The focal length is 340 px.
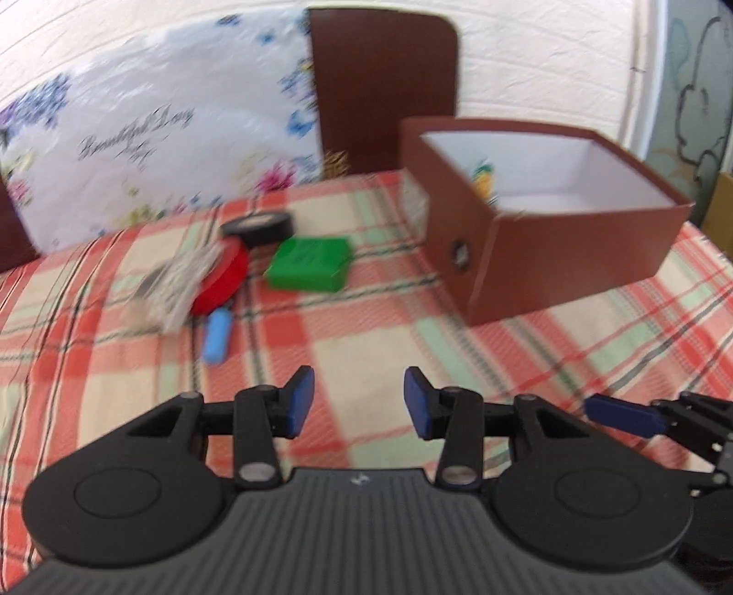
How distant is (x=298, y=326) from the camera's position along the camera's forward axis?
0.244 metres

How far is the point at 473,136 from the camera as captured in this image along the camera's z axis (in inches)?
12.01

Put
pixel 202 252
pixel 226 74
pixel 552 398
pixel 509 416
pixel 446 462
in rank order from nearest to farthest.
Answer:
pixel 446 462
pixel 509 416
pixel 552 398
pixel 202 252
pixel 226 74

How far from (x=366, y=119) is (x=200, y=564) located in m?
0.441

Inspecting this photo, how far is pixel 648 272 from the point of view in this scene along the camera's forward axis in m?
0.262

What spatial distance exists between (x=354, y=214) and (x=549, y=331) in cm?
22.1

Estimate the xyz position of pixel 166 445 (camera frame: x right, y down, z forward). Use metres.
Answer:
(-0.043, 0.034, 0.063)

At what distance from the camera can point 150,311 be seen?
0.686 ft

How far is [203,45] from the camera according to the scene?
275 mm

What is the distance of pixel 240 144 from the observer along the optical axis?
0.366 meters

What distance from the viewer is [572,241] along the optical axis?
0.633ft

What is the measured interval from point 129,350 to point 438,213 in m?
0.265

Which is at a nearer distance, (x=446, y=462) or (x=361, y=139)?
(x=446, y=462)

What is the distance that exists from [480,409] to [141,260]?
34.4 cm

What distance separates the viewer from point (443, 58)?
0.355 metres

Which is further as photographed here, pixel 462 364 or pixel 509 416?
pixel 462 364

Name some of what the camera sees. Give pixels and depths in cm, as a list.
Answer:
- plaid cloth (367, 330): 24.1 cm
- floral plastic bag (151, 137): 32.2 cm
- red tape roll (225, 279): 23.5 cm
- brown box (573, 256): 20.6 cm
- green block (312, 266): 26.5 cm
- black tape roll (259, 227): 28.5 cm

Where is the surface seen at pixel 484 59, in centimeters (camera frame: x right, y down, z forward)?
(18.4, -34.1, 38.1)
